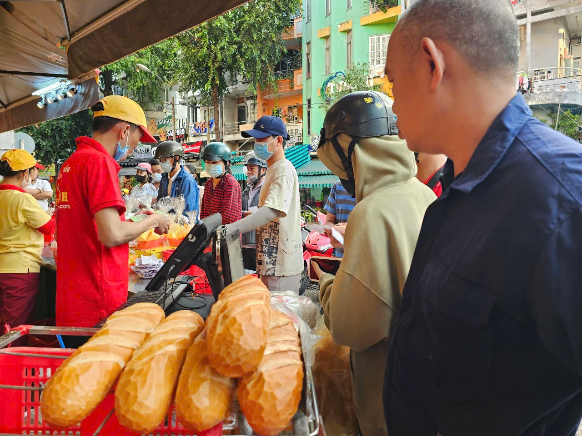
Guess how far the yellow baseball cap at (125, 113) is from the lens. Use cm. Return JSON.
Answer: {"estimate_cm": 162.9}
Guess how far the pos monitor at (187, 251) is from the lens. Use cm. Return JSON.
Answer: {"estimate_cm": 128.6}
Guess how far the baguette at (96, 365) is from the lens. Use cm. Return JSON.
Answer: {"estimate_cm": 84.9}
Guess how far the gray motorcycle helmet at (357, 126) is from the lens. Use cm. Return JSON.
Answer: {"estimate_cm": 115.7}
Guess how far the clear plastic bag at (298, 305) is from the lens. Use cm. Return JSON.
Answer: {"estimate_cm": 129.8}
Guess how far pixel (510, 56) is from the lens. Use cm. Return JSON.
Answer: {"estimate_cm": 81.3}
